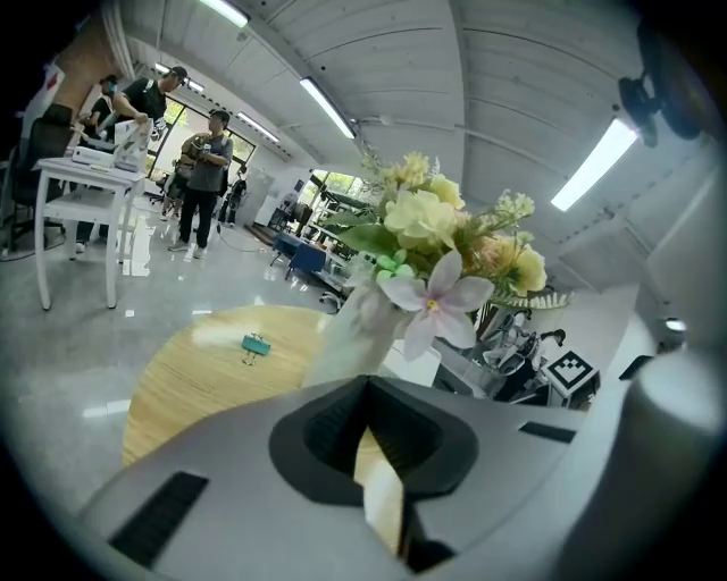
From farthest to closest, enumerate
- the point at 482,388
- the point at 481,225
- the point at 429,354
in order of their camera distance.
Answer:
the point at 482,388 → the point at 429,354 → the point at 481,225

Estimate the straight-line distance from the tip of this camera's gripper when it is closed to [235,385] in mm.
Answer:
181

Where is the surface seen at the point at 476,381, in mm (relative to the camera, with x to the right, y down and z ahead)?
(1963, 1563, 2462)

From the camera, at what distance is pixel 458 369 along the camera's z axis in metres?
2.648

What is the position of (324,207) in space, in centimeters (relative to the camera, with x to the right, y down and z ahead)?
(-87.3, -190.3, 353.3)

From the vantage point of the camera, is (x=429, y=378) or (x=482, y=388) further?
(x=482, y=388)

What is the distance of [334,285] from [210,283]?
1762mm

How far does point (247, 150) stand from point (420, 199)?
20.358 ft

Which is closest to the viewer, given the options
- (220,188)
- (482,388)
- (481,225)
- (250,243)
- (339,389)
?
(339,389)

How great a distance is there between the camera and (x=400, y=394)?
0.081 metres

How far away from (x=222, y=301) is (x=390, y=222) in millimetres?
1771

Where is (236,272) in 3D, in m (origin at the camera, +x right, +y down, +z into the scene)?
(-1.637, -0.251, 1.914)

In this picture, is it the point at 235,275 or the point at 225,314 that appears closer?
the point at 225,314

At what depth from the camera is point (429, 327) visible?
0.105 metres

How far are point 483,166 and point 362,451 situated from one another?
298.3 cm

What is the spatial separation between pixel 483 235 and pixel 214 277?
2.243 meters

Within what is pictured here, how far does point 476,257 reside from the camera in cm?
11.0

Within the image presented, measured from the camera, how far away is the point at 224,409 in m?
0.130

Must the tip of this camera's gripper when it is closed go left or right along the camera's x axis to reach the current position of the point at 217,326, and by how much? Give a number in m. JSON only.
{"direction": "left", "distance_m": 0.244}

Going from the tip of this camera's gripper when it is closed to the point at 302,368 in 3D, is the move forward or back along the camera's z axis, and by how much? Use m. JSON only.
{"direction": "forward", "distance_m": 0.146}

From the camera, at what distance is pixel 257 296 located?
1.722 metres

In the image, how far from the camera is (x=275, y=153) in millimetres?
4024

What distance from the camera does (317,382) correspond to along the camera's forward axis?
0.166 m

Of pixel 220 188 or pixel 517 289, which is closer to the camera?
pixel 517 289

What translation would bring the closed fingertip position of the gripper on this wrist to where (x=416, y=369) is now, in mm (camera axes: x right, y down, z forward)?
(86, 85, 174)

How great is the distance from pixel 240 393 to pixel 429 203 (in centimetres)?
27.2

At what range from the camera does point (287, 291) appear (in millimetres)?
2274
